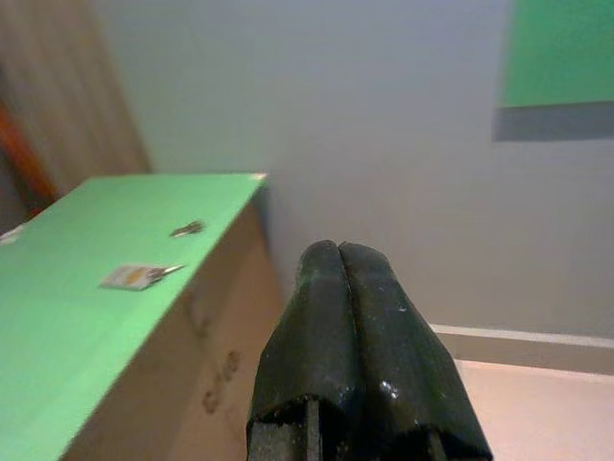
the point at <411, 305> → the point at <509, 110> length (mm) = 634
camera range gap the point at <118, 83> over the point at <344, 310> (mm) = 664
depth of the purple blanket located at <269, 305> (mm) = No purple blanket visible
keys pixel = <187, 228>
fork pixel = Not visible
